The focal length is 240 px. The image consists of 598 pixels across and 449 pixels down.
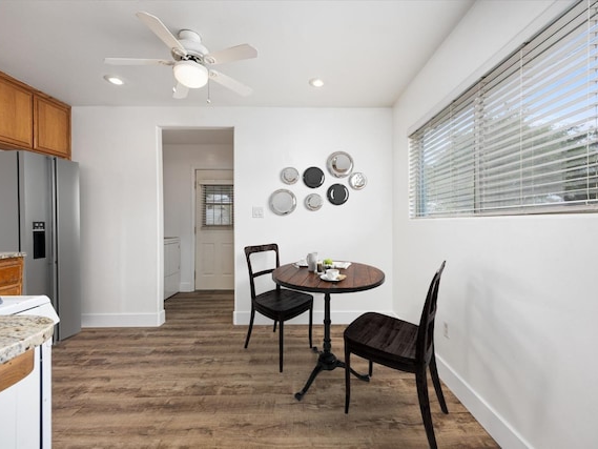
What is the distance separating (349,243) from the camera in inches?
111

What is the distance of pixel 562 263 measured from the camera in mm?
967

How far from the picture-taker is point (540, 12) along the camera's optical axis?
106 cm

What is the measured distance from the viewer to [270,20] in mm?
1579

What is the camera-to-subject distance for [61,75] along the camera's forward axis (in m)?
2.25

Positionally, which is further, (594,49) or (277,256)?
(277,256)

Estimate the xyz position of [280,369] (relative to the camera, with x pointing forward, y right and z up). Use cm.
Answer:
(192, -14, -114)

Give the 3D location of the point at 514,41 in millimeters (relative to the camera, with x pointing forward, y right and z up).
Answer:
(1183, 1082, 917)

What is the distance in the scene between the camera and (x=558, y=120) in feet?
3.31

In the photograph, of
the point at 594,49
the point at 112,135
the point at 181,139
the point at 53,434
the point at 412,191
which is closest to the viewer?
the point at 594,49

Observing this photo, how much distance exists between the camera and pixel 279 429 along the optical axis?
140 cm

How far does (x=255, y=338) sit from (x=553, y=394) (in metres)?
2.17

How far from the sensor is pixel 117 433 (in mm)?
1414

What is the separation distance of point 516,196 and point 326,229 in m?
1.79

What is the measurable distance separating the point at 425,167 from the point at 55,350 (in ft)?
12.5

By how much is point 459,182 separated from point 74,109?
13.1ft

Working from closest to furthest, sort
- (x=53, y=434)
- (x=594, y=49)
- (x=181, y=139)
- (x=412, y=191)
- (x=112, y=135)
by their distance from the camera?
(x=594, y=49), (x=53, y=434), (x=412, y=191), (x=112, y=135), (x=181, y=139)

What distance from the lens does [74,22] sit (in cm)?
164

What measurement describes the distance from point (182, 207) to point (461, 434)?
14.4 ft

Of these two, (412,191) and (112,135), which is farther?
(112,135)

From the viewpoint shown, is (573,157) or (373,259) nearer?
(573,157)

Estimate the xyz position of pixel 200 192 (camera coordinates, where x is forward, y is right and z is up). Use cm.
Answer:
(426, -170, 55)

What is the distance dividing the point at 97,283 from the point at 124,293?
0.32 meters
